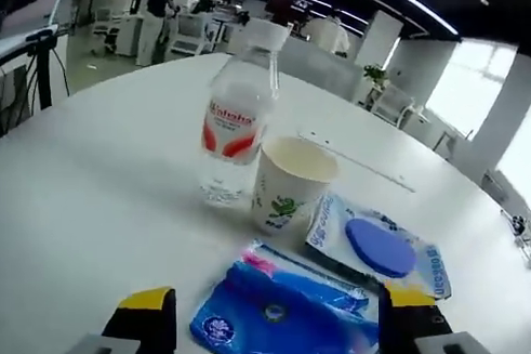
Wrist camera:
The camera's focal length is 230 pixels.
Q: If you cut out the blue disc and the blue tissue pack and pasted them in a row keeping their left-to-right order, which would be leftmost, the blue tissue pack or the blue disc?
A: the blue tissue pack
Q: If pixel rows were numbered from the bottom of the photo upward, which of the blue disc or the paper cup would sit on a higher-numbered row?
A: the paper cup
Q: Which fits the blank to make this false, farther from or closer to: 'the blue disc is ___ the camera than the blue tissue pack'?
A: closer to
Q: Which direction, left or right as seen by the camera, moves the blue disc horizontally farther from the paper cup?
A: right
